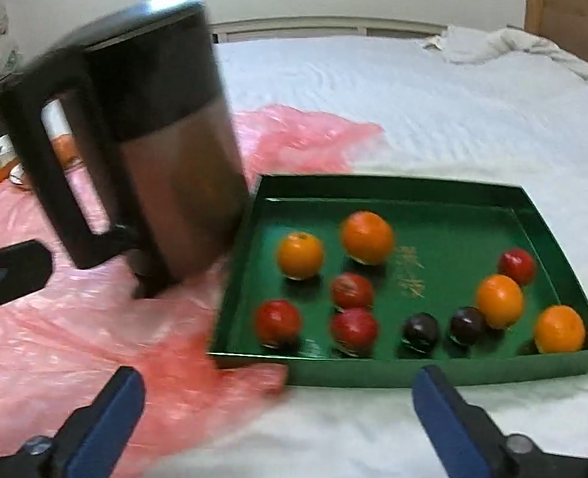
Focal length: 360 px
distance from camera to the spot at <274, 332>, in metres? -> I'd estimate 0.234 metres.
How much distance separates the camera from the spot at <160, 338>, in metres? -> About 0.240 metres from the camera.
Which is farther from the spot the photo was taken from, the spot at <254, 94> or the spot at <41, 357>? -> The spot at <254, 94> lies farther out.
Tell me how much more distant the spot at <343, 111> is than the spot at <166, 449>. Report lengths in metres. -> Something like 0.432 metres.
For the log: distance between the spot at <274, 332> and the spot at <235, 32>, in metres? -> Straight line: 1.947 metres.
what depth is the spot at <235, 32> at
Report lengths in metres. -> Looks like 1.736 metres.
